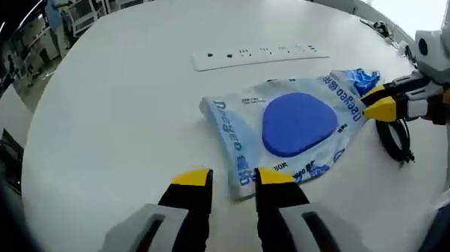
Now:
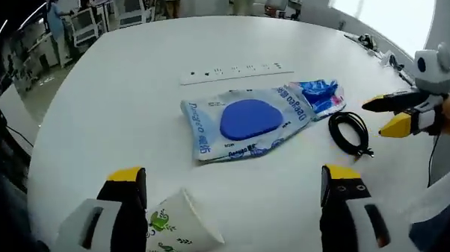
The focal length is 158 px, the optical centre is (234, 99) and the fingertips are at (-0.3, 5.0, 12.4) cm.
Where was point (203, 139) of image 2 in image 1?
[242, 162]
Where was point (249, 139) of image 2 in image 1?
[303, 152]
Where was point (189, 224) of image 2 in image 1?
out of view
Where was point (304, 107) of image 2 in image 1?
[359, 104]
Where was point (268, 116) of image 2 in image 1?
[322, 117]
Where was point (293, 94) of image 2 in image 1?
[344, 86]
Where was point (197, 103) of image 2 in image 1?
[226, 100]
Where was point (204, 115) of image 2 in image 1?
[238, 119]
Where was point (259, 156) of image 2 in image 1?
[319, 176]
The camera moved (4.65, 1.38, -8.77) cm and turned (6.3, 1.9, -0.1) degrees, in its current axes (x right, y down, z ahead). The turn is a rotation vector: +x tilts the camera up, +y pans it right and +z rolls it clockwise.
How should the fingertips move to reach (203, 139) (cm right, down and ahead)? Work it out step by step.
Same point in image 1: (242, 162)
Lens distortion: small
With the camera's turn undone = (242, 162) rotated by (-6.3, -1.9, 0.1) degrees = (237, 183)
Parallax in y = 183 - 139 = 44 px
Pixels from centre = 183 - 99 = 84 px
Depth = (focal length * move down - pixels from centre * move ahead) / parallax = (158 * 1.38 - 84 * (-8.77)) / 44 = (218.04 - (-736.68)) / 44 = 954.72 / 44 = 21.7 cm
Right of the camera ~ -4.3 cm
Down from the camera ~ 5.7 cm
From the fingertips = (right, down, depth) - fingertips = (-4.3, 5.7, 21.7) - (-0.3, 5.0, 12.4) = (-4.0, 0.7, 9.3) cm
If I closed now, would that point be between the fingertips? no
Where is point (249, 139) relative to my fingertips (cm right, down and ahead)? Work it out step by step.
Same point in image 1: (303, 152)
Lens distortion: too large to triangulate
Estimated depth ~ 23.3 cm
Right of the camera = (x - centre x) * depth / focal length = (249 - 234) * 23.3 / 158 = 2.2 cm
Down from the camera = (y - centre y) * depth / focal length = (139 - 99) * 23.3 / 158 = 5.9 cm
From the fingertips = (right, down, depth) - fingertips = (2.2, 5.9, 23.3) - (-0.3, 5.0, 12.4) = (2.5, 0.9, 10.9) cm
If I closed now, would that point be between the fingertips? no
